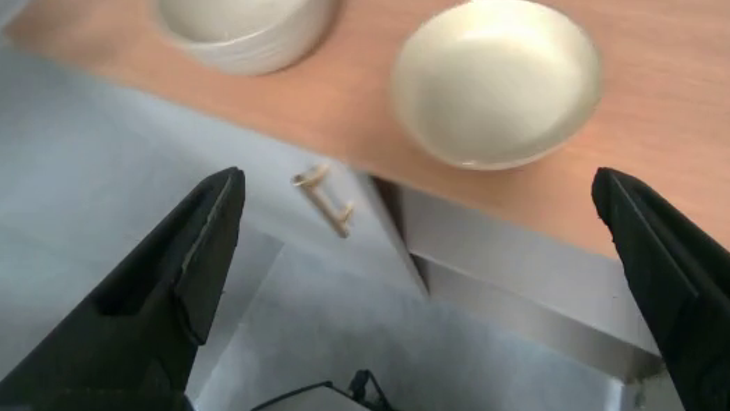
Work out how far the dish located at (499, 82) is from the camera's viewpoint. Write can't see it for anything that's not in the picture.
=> 0.297 m
